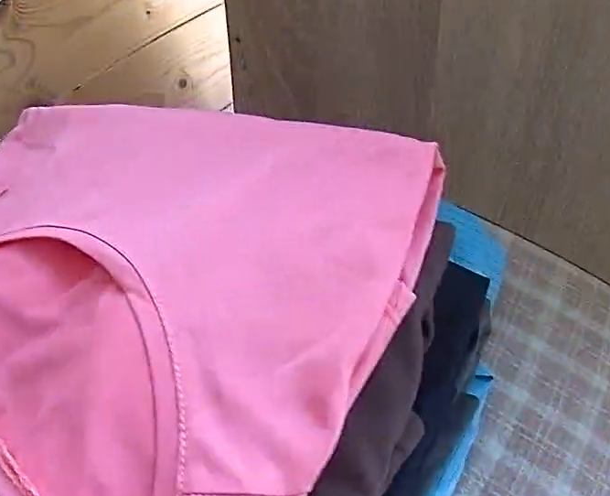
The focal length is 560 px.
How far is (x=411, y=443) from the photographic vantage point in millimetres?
195

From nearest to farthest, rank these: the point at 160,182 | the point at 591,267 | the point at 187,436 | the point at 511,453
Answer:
the point at 187,436 → the point at 160,182 → the point at 511,453 → the point at 591,267

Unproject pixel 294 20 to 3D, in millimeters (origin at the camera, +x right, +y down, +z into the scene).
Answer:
(1, -182, 427)

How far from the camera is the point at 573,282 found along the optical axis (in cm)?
39.8

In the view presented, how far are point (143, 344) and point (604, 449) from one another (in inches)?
11.57

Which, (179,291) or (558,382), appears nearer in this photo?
(179,291)

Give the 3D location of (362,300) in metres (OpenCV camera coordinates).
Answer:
(0.018, 0.016, 0.176)

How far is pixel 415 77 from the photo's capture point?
41.1 centimetres

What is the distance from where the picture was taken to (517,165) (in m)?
0.405

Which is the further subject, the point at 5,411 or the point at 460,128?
the point at 460,128

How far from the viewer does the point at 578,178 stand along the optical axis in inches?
15.01

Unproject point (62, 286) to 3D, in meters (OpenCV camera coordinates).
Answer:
(-0.083, 0.012, 0.180)

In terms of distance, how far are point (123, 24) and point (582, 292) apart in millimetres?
413

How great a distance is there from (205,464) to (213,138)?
0.141m

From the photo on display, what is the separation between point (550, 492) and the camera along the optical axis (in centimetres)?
28.4

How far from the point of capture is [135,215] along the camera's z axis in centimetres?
19.9

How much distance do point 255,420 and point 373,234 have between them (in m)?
0.077

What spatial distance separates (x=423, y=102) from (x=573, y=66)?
12.3 centimetres

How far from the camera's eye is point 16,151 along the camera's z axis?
9.99 inches

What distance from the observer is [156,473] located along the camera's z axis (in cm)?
14.1

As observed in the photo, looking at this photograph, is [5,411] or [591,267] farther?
[591,267]

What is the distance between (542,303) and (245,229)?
27.2 centimetres

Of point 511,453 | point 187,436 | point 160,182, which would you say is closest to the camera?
point 187,436
